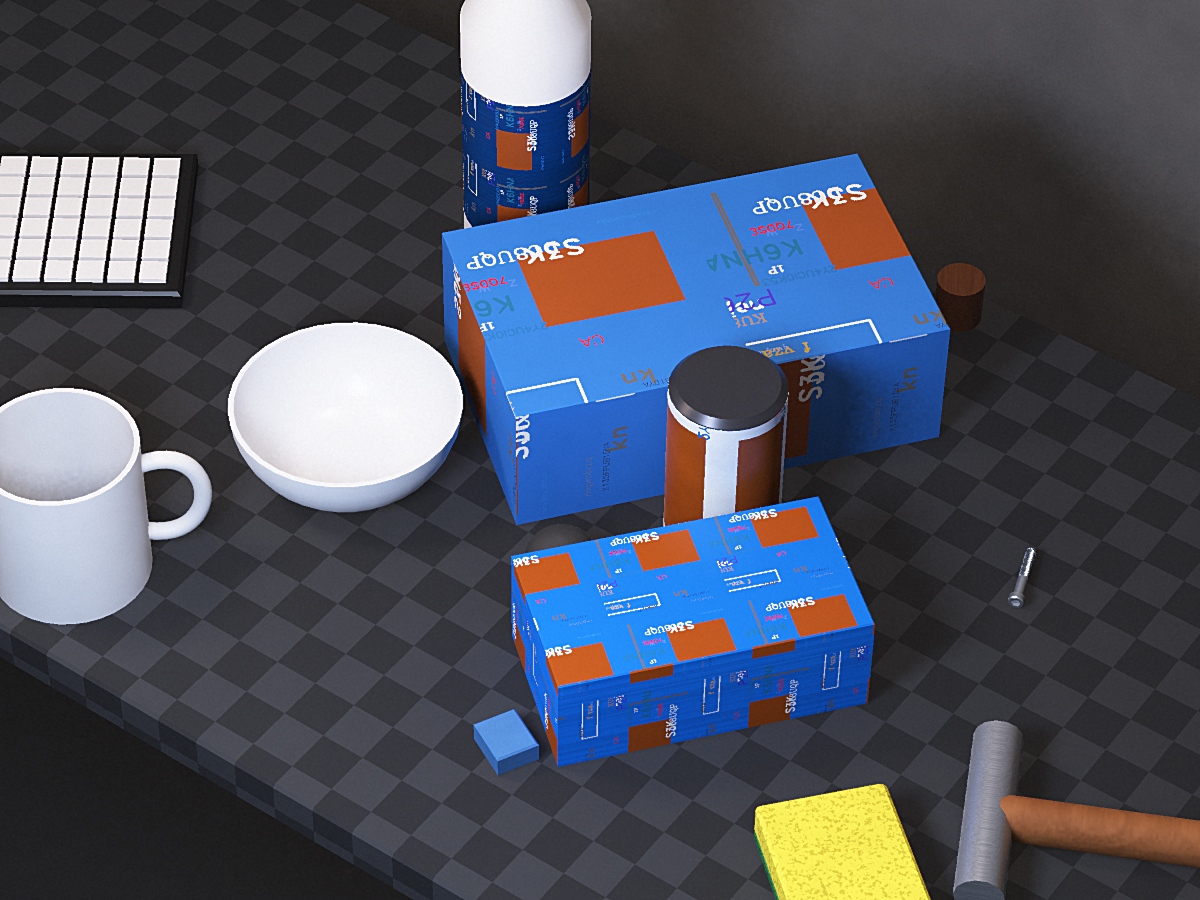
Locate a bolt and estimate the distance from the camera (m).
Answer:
(1022, 580), 2.124 m

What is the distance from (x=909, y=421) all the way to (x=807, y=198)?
0.147 meters

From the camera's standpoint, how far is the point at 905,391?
7.140 ft

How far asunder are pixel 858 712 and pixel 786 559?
9.3cm

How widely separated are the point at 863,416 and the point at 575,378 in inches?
7.02

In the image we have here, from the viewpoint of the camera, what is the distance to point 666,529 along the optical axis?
206.8 centimetres

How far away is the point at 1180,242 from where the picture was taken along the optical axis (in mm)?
2483

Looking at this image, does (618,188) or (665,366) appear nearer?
(665,366)

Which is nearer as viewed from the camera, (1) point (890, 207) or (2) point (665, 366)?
(2) point (665, 366)

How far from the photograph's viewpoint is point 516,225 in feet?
7.242

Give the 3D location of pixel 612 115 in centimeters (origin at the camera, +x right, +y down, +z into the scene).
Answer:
(0.9, -24.3, 275.1)

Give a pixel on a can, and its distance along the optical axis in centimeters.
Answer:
(724, 434), 205.1 centimeters

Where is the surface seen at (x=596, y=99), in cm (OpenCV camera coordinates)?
(-0.3, -25.5, 275.1)

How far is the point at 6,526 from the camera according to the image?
2.058 meters

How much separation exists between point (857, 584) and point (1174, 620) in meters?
0.197

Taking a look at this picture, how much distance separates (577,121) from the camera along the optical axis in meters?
2.216

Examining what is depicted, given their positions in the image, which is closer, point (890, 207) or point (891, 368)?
point (891, 368)

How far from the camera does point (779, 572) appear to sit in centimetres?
204.6

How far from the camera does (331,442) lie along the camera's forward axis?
86.59 inches
